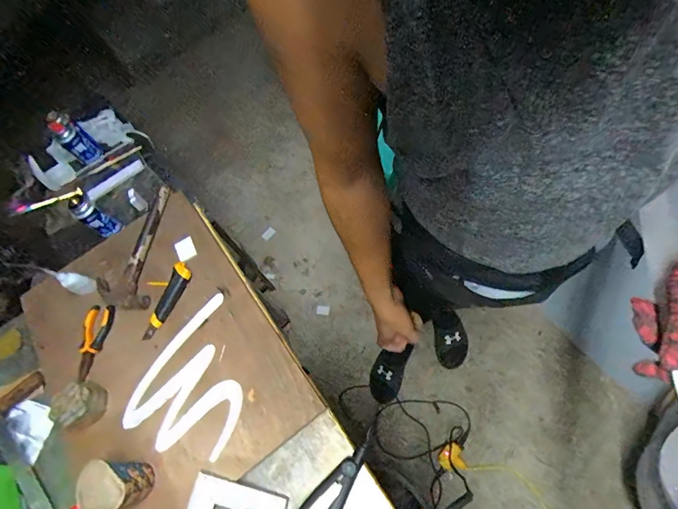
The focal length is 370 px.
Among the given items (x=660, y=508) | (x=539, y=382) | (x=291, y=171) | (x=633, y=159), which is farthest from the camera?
(x=291, y=171)

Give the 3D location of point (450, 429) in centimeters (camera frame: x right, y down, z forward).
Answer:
(37.1, 58.0, 122.9)

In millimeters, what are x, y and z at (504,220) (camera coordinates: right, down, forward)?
(173, -36, 389)

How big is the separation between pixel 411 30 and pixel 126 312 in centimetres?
73.5

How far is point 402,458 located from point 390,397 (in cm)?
19.3

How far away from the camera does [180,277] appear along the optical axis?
74.6 centimetres

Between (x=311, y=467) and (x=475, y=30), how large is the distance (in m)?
0.63

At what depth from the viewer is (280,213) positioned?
1.73 metres

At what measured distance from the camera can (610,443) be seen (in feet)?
3.79

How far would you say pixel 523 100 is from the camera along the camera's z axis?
0.833 feet

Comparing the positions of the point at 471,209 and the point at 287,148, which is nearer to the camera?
the point at 471,209

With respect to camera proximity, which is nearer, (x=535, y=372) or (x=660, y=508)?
(x=660, y=508)

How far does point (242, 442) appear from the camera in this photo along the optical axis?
2.038 feet

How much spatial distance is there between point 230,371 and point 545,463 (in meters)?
1.07

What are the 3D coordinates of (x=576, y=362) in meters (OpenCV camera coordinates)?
(0.792, 0.362, 1.237)

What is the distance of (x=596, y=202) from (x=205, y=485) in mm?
664

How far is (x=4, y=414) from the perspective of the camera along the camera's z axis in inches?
27.45

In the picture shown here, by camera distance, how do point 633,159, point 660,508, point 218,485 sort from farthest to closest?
point 660,508, point 218,485, point 633,159

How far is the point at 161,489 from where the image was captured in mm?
606

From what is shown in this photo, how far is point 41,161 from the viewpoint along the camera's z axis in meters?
1.15

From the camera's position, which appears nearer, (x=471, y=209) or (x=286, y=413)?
(x=471, y=209)

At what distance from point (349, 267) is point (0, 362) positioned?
3.512 ft

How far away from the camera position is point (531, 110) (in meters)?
0.26
